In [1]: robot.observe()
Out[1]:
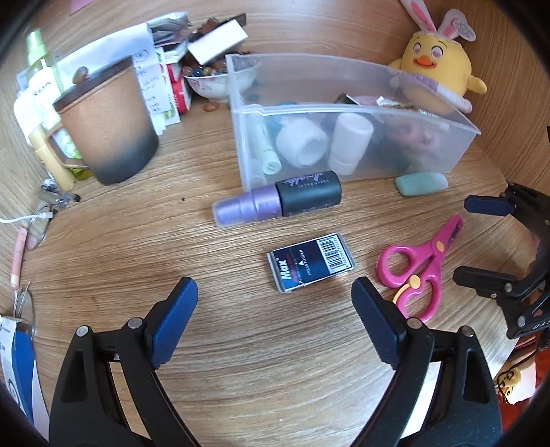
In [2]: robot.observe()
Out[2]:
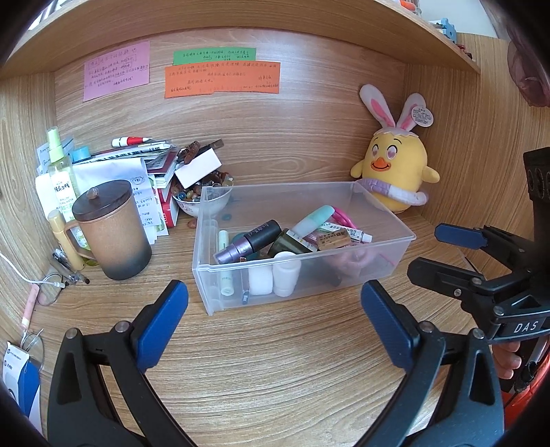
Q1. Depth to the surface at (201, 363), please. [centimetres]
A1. In this image, the depth of the surface at (201, 363) is roughly 16 centimetres.

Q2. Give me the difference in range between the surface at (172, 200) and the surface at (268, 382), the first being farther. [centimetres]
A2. The range offset of the surface at (172, 200) beyond the surface at (268, 382) is 16 centimetres.

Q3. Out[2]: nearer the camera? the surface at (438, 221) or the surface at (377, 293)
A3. Of the surface at (438, 221) and the surface at (377, 293), the camera is closer to the surface at (377, 293).

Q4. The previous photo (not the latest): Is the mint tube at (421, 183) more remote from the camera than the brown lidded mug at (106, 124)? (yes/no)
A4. yes

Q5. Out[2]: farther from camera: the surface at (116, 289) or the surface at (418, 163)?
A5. Of the two, the surface at (116, 289) and the surface at (418, 163), the farther is the surface at (418, 163).

